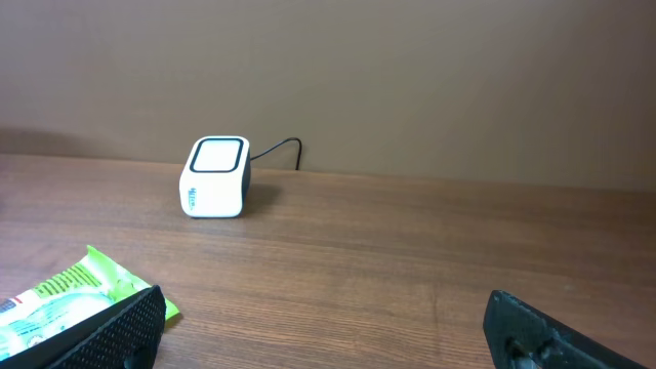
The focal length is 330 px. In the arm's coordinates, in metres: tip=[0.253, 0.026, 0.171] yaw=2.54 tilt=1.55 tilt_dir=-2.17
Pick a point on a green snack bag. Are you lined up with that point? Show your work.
Green snack bag: pixel (67, 298)
Where the gripper would land if it went straight down: below the image
Offset right in the image: about -0.219 m
Offset up in the image: about 0.139 m
Image right, in the arm's axes = (cos(yaw), sin(yaw)) = (cos(2.54), sin(2.54)) = (-0.824, 0.566)
Image up, in the arm's axes = (-sin(yaw), cos(yaw)) = (-0.566, -0.824)
Move = offset right * image right + offset up * image up = -0.219 * (-0.824, 0.566) + 0.139 * (-0.566, -0.824) = (0.102, -0.238) m
Goal = tip + move = (0.253, 0.026) + (0.102, -0.238) = (0.355, -0.212) m
Distance to move = sqrt(0.102^2 + (-0.238)^2) = 0.259 m
Lined up (within 0.02 m)? 0.259 >= 0.02, so no
